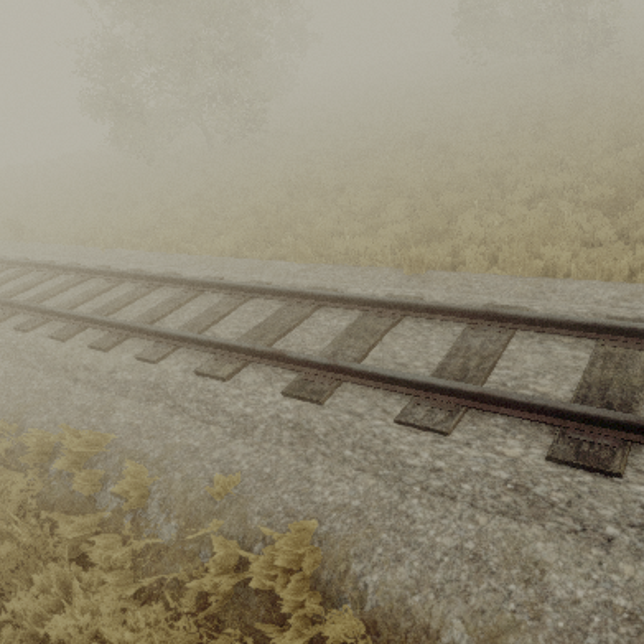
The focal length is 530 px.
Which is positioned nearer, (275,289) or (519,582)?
(519,582)

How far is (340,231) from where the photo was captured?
12.1 meters

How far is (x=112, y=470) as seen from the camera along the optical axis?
550 cm

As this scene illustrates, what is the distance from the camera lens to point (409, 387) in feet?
17.2

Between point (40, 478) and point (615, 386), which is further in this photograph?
point (40, 478)

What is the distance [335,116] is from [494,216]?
18.1 meters

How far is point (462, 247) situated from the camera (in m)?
9.86

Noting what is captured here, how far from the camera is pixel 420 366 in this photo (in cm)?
573

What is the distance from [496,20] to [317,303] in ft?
89.9

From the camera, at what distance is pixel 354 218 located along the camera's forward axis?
12.2m

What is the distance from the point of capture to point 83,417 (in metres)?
6.36

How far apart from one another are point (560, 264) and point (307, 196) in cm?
818

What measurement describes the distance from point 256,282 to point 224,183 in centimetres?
953

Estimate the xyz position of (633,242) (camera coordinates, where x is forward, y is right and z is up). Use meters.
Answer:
(8.85, 5.18, 1.27)

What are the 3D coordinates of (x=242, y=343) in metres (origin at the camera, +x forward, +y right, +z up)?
(6.49, -0.96, -0.29)

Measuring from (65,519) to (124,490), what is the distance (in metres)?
0.64

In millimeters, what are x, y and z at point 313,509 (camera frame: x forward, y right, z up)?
(4326, -67, -1602)

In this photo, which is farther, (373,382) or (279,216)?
(279,216)

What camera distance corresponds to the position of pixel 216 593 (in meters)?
3.97

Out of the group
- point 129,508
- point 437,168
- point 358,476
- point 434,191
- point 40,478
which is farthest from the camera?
point 437,168

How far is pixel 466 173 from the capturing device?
1409cm

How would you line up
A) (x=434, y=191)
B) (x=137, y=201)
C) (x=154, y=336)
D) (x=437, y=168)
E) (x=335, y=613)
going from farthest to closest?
(x=137, y=201) > (x=437, y=168) > (x=434, y=191) > (x=154, y=336) > (x=335, y=613)
